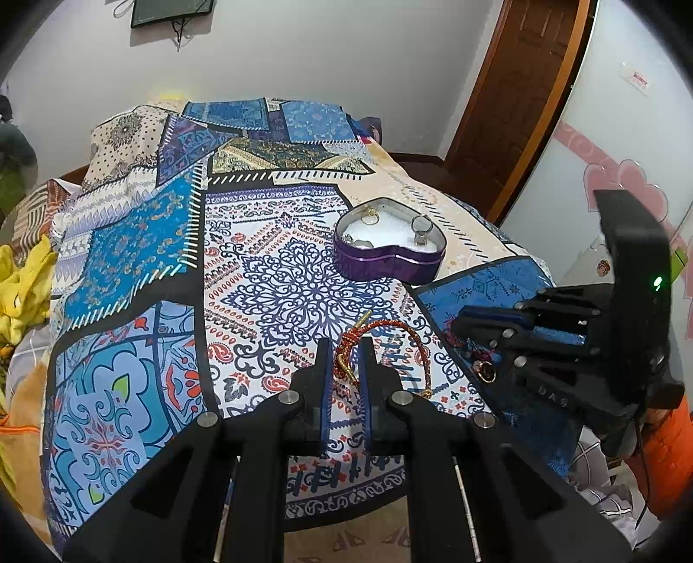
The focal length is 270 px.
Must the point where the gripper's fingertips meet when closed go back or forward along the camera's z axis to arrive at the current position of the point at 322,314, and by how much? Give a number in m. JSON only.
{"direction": "forward", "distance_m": 0.069}

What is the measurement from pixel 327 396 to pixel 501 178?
6.681 ft

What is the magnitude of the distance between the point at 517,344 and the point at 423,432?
0.110m

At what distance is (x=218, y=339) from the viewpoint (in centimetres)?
14.5

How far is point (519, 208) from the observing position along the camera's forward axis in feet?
3.529

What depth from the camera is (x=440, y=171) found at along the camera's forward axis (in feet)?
6.848

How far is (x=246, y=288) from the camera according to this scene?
203 mm

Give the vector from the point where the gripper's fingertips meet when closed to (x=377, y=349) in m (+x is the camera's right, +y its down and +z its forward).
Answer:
(0.022, 0.016, 0.057)

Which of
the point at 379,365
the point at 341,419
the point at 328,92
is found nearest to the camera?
the point at 379,365

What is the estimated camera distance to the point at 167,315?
0.146m

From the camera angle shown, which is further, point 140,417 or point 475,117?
point 475,117

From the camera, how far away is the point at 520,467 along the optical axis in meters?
0.045

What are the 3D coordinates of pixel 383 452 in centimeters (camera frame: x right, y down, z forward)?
(1.1, 5.2, 6.8)

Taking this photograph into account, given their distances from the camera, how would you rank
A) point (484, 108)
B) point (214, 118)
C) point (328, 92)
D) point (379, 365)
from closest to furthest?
1. point (379, 365)
2. point (214, 118)
3. point (328, 92)
4. point (484, 108)

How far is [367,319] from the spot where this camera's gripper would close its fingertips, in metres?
0.075

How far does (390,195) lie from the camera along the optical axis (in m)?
0.340

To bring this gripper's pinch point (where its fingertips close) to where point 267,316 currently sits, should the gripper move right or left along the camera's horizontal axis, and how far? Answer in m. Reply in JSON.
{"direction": "left", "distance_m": 0.056}

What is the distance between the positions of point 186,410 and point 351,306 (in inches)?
5.59

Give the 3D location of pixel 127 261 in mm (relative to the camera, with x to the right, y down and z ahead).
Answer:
(-233, -19, 212)

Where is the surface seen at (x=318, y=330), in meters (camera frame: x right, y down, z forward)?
(-0.021, 0.037, 0.189)

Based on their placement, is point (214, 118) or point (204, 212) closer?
point (204, 212)

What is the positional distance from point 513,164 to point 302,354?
1.963m

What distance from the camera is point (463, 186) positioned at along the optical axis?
195.8 centimetres

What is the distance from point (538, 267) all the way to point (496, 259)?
0.088 meters

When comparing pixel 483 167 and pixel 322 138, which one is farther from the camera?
pixel 483 167

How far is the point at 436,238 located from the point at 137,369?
25.9 cm

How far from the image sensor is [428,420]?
0.068 m
